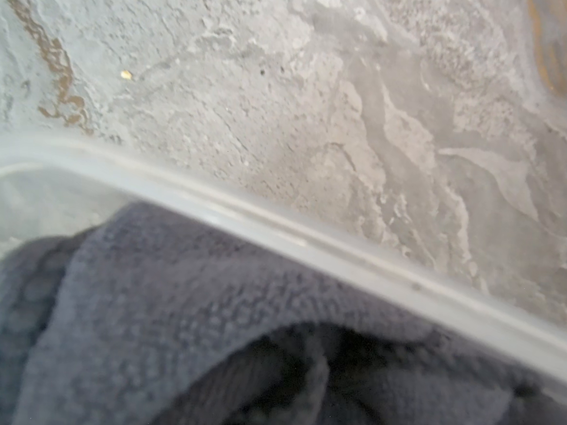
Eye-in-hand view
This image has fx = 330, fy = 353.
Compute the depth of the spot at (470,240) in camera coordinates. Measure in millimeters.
108 millimeters
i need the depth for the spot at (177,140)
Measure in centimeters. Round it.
13 centimeters
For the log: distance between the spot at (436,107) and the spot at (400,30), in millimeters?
30 millimeters
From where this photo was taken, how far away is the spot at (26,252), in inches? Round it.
3 inches
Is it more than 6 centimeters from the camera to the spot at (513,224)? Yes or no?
yes
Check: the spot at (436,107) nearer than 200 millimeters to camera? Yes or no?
yes
